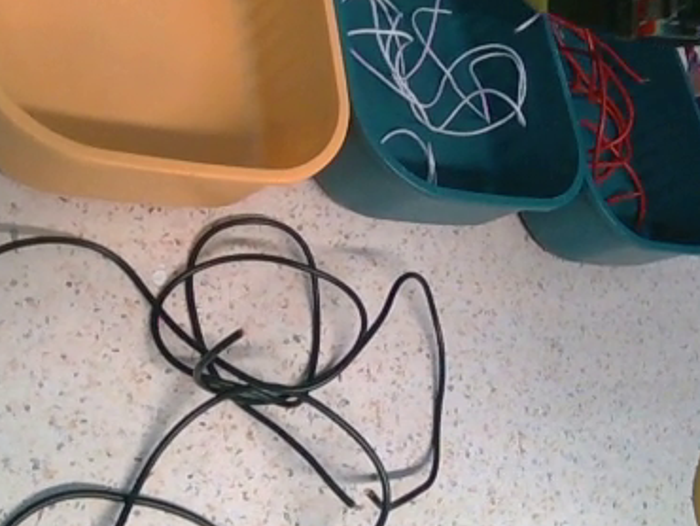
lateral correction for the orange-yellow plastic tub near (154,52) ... left
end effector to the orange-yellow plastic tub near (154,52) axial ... 28.9 cm
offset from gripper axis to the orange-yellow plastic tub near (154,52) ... 8.7 cm to the left and 3.1 cm down
